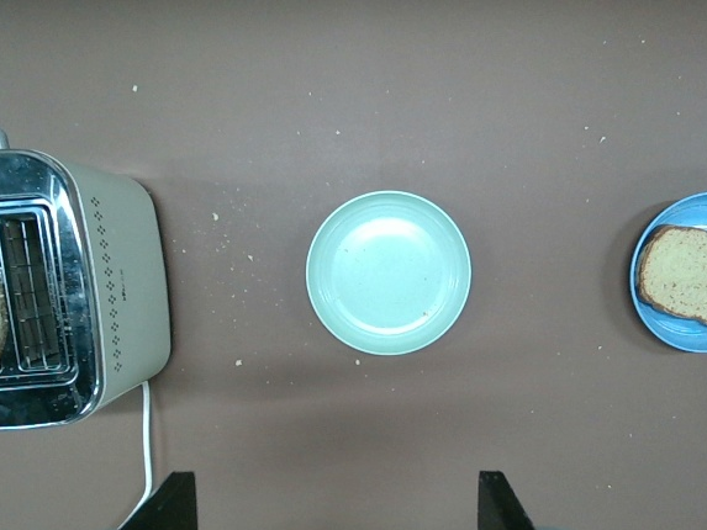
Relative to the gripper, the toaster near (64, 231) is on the left.
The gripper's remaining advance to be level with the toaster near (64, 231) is 10.0 in.
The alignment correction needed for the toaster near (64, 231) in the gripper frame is 9.9 in left and 4.0 in up.
